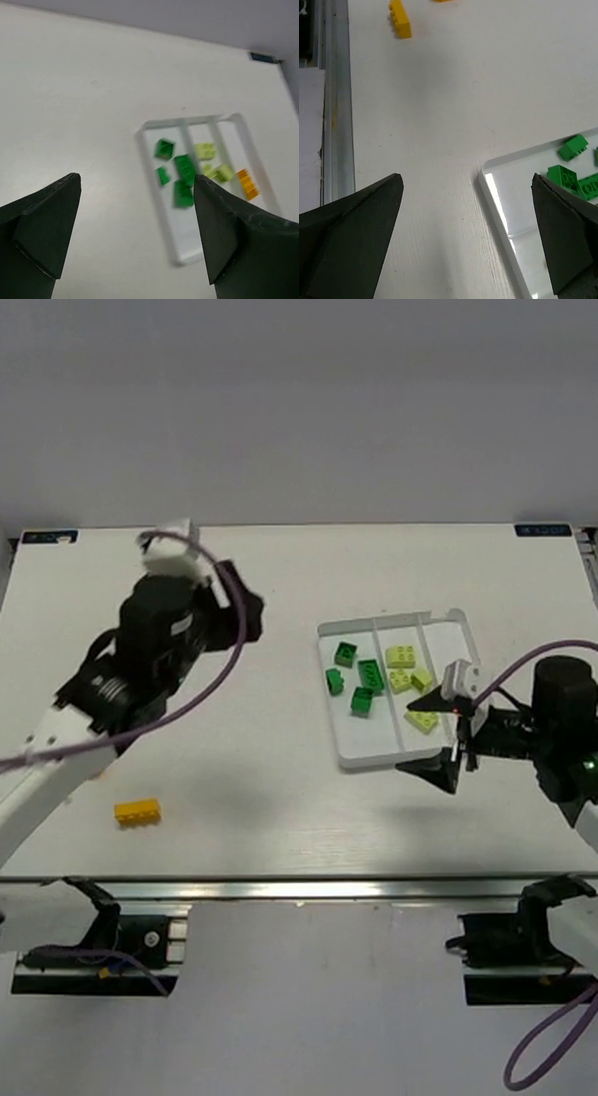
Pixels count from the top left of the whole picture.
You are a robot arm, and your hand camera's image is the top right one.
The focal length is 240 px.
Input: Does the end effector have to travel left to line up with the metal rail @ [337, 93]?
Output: yep
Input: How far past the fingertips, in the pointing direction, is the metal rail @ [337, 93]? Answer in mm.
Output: about 239 millimetres
